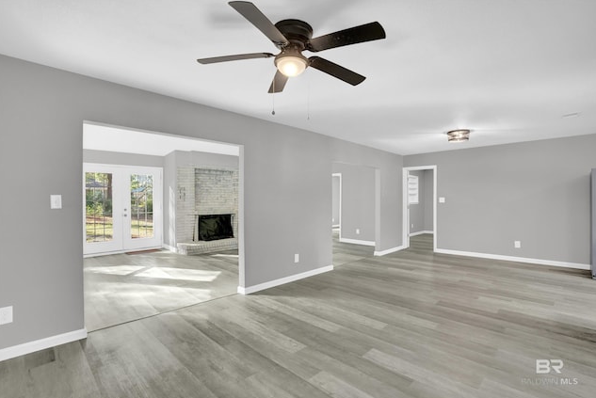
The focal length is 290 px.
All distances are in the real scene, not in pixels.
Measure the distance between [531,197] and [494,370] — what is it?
16.4 feet

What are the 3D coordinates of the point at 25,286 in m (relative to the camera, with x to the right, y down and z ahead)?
(-2.32, 0.74, 2.48)

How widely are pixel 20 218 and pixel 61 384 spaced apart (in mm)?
1379

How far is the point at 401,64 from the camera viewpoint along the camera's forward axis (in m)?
2.55

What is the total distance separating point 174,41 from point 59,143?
149 centimetres

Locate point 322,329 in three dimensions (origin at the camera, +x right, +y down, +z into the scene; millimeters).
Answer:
(249, 1335, 2983)

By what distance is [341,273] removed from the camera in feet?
17.1

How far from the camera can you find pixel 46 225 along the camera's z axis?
8.47 ft

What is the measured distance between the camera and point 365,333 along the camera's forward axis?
9.51 ft

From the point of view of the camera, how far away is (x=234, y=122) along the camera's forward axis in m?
3.96

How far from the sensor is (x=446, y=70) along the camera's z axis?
8.74 feet

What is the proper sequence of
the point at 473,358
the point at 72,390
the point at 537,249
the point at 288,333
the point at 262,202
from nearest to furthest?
the point at 72,390, the point at 473,358, the point at 288,333, the point at 262,202, the point at 537,249

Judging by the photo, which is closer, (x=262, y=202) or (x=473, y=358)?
(x=473, y=358)

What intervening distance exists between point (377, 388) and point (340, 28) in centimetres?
253

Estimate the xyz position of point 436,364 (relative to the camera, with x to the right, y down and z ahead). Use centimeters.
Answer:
(112, 134, 236)

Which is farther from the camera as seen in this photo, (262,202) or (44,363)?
(262,202)

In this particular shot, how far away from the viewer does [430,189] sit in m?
10.6

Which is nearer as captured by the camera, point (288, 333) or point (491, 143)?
point (288, 333)

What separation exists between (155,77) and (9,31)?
1007 mm

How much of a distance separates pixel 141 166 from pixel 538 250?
9.00m

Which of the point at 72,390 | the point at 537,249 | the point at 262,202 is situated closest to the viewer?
the point at 72,390

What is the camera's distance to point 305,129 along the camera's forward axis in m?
4.94

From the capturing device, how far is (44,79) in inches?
101
